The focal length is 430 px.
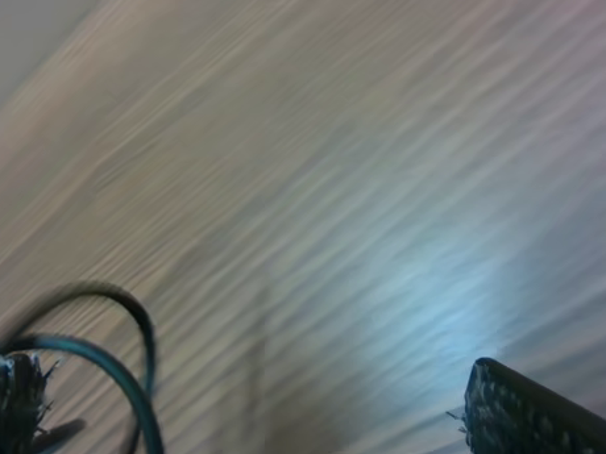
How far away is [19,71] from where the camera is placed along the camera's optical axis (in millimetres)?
350

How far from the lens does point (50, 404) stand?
236 millimetres

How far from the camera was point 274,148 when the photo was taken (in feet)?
0.748

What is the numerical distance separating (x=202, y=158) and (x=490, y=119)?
0.490 ft

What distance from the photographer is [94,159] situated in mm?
284

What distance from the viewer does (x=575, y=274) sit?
0.533 ft

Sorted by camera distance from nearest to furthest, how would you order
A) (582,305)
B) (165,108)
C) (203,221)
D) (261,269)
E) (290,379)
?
(582,305) < (290,379) < (261,269) < (203,221) < (165,108)

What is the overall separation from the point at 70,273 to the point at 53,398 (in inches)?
2.95

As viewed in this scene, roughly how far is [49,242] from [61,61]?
164mm

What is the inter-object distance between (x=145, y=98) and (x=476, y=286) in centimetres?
23.2

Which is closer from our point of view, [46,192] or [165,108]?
[165,108]

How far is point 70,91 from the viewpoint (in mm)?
319

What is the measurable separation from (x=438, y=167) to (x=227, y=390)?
139 mm

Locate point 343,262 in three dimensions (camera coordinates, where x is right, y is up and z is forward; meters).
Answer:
(0.017, -0.016, 0.196)

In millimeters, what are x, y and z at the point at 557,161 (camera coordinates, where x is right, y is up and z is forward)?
(98, 26, 175)

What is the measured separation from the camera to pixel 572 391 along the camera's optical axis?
153mm

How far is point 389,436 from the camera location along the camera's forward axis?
169 millimetres

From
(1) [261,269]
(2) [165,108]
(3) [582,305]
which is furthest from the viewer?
(2) [165,108]

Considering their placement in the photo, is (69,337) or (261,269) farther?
(69,337)

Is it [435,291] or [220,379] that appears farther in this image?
[220,379]

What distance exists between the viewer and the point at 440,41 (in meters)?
0.209

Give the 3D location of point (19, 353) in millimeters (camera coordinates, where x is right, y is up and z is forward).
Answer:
(-183, -82, 258)

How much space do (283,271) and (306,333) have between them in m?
0.031
